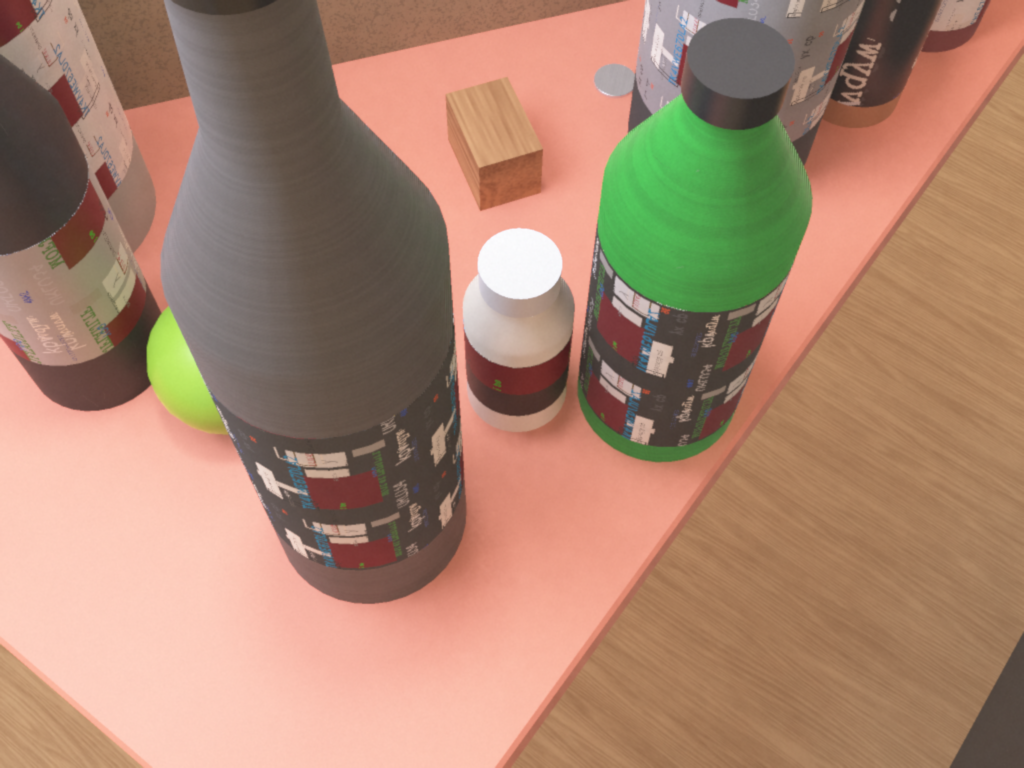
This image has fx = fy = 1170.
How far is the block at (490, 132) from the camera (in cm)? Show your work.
Real span ≈ 5.5 cm
Opposite edges: (470, 87), (519, 198)
Span in pixels = √((519 - 470)² + (198 - 87)²) = 121 px
Distance = focal length × real span / span in pixels = 1170 × 5.5 / 121 = 53.2 cm
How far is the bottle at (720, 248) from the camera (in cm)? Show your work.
Real span ≈ 6.6 cm
Opposite edges: (600, 202), (788, 275)
Span in pixels = √((788 - 600)² + (275 - 202)²) = 202 px
Distance = focal length × real span / span in pixels = 1170 × 6.6 / 202 = 38.2 cm
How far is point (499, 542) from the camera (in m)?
0.469
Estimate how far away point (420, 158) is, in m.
0.560
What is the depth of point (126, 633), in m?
0.450
